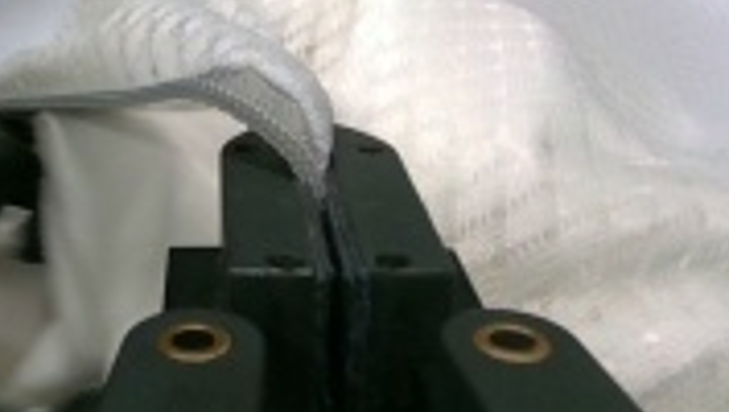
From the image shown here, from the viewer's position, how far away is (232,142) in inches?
4.46

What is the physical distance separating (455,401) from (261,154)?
1.93 inches

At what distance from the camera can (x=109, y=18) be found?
15.4 cm

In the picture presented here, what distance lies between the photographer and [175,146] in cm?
14.9

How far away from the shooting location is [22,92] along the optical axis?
160 millimetres

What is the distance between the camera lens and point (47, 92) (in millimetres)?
157

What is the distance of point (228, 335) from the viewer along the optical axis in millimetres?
70

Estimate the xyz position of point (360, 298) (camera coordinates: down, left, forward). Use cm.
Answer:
(0.8, 0.1, 8.0)

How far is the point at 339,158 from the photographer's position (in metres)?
0.103

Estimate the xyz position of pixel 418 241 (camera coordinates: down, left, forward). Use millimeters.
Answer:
(3, -5, 85)

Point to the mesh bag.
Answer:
(591, 121)

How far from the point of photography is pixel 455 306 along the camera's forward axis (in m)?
0.083
